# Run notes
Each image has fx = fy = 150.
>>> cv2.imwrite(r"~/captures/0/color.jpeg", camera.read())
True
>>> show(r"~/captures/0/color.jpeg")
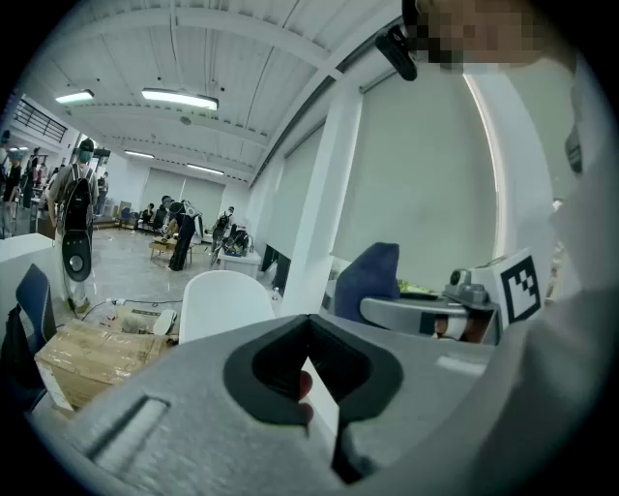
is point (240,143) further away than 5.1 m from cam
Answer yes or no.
No.
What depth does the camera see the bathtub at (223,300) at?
Approximately 1.25 m.
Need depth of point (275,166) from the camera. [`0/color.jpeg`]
Approximately 2.39 m.
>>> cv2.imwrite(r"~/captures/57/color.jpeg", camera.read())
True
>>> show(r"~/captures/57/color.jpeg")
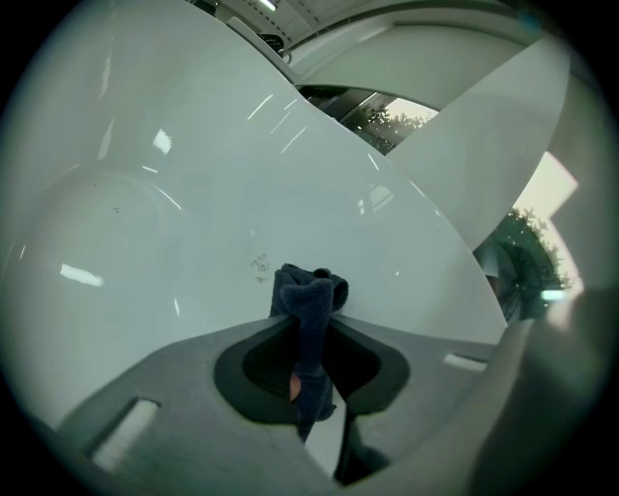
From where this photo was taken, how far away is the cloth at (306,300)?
Approximately 0.09 m.
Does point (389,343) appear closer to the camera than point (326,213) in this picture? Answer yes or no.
Yes.
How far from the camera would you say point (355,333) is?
Approximately 0.07 m.
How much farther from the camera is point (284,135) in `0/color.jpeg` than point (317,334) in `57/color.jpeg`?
2.05 m.
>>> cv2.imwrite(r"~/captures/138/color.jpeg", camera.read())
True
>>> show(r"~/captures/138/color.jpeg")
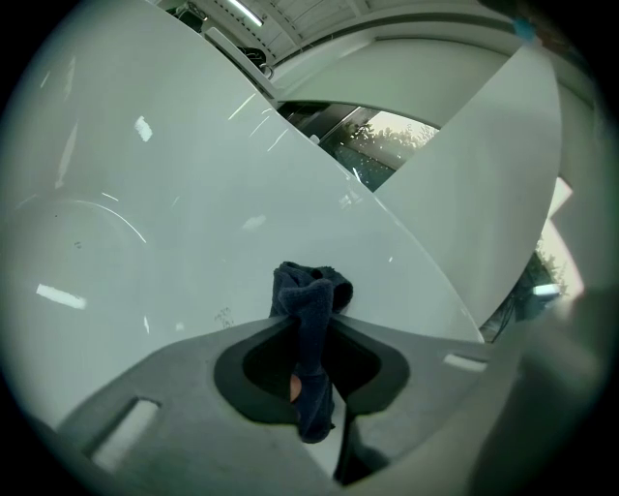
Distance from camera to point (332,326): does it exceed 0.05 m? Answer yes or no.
Yes.
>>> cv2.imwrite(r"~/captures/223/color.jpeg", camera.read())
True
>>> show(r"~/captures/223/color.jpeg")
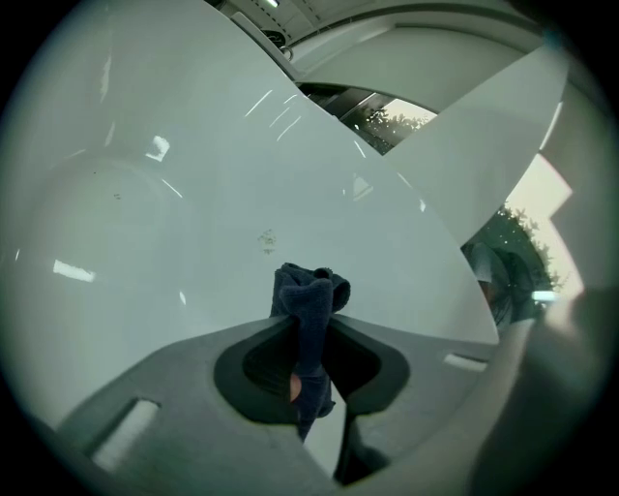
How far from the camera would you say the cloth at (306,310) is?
Approximately 0.08 m.
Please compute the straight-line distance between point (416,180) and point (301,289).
Approximately 0.24 m.
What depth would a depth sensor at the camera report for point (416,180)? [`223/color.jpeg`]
Approximately 0.19 m.
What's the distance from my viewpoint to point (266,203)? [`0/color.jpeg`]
Approximately 2.40 m.
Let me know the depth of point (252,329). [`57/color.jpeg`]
Approximately 0.07 m.
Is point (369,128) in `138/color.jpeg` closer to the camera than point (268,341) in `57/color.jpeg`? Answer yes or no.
No.
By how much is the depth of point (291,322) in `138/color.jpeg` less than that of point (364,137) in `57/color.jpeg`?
0.77 m.
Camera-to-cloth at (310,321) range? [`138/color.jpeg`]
Approximately 0.09 m.
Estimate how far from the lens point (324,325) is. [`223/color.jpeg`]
Approximately 0.08 m.
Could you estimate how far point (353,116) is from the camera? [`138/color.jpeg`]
Approximately 0.69 m.
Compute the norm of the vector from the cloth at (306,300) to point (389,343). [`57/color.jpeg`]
Approximately 0.05 m.
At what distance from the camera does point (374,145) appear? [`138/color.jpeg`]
Approximately 0.67 m.
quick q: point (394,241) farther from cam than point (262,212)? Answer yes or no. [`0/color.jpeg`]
No.
